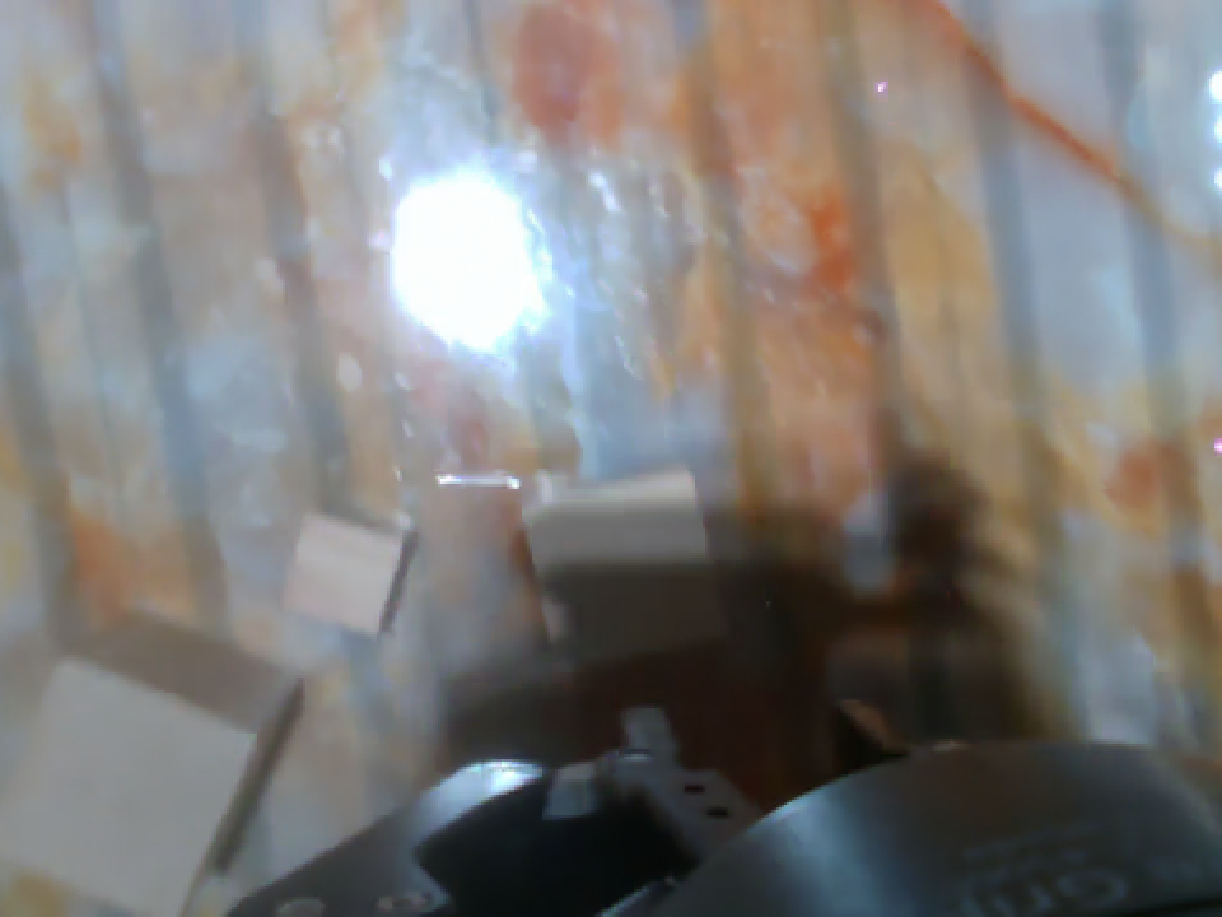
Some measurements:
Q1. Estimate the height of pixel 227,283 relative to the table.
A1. 0 millimetres.

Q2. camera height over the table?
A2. 372 millimetres.

